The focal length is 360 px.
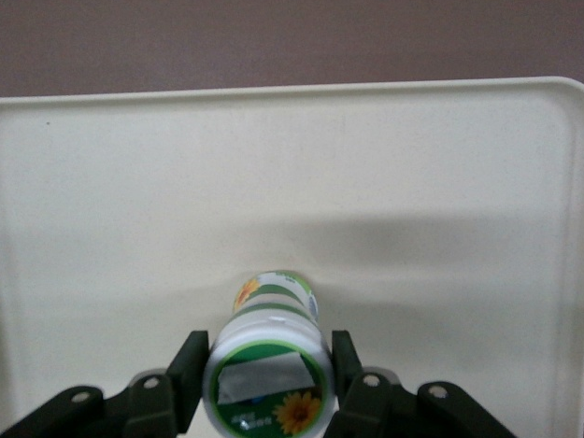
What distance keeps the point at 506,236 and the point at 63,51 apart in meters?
0.296

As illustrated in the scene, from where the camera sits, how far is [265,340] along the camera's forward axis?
0.137 m

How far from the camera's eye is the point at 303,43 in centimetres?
21.3

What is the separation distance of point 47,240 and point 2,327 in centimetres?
6.9

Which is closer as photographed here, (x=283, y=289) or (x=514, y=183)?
(x=283, y=289)

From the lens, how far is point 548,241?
0.222 m

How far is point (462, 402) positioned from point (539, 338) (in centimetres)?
18.2

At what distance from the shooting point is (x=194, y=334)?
0.140 m

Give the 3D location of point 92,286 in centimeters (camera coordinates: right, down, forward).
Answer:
(-13.0, 4.4, 23.5)

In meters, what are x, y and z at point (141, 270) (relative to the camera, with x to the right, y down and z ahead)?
(-0.097, 0.033, 0.233)

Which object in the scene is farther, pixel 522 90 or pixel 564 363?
pixel 564 363

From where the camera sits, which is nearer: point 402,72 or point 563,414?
point 402,72

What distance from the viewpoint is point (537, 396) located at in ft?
0.773

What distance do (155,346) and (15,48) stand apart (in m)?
0.206

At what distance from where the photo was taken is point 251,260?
0.230 metres

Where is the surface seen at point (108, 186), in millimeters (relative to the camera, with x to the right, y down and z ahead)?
(-115, -21, 226)

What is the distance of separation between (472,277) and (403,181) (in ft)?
0.251

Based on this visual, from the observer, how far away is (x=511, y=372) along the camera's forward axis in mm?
234

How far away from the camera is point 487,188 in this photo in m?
0.219

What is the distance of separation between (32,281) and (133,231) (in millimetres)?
78

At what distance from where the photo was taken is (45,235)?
23.1 cm
